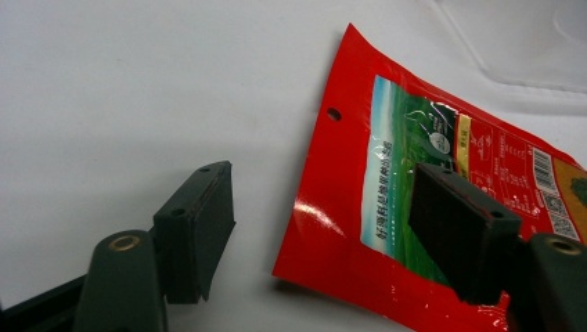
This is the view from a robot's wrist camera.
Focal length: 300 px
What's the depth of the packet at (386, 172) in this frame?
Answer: Somewhere near 148 millimeters.
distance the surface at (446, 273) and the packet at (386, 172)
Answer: roughly 70 millimeters
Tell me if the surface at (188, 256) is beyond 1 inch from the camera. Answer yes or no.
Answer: Yes.
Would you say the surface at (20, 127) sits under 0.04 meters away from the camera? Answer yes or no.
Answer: No.
